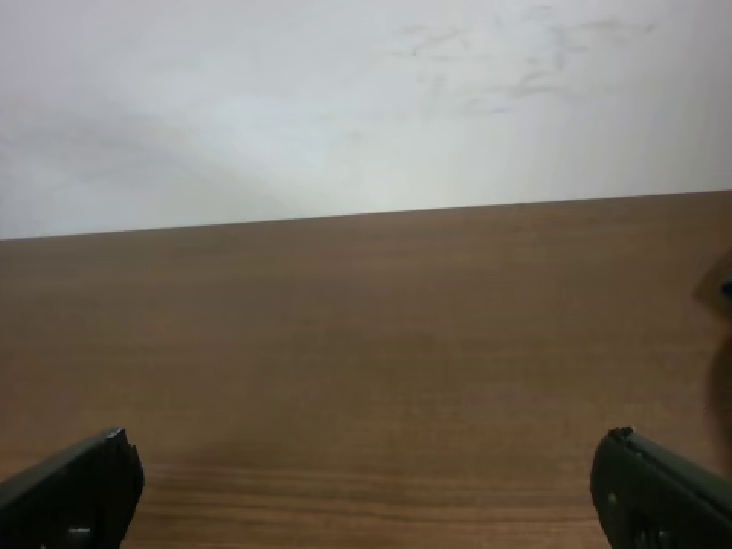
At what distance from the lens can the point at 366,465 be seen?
295 mm

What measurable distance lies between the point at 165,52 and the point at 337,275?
0.324m

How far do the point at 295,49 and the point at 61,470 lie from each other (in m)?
0.545

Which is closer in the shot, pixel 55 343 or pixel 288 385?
pixel 288 385

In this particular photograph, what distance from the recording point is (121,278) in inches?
21.49

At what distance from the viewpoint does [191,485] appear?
0.296 m

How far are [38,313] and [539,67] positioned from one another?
1.919 ft

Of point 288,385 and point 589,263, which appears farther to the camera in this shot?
point 589,263

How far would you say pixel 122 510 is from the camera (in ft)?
0.304

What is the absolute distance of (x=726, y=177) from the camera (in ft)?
1.896

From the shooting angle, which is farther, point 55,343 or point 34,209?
point 34,209

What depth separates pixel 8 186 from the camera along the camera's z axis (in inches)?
25.61

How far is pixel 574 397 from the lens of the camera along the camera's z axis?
0.325 metres

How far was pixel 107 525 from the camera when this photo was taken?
87mm

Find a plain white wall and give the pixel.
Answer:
[337, 107]

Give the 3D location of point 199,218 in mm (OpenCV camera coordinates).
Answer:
(-221, -74, 654)

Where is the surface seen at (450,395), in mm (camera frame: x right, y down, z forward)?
(58, 83, 338)

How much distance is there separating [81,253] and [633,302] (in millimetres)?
617
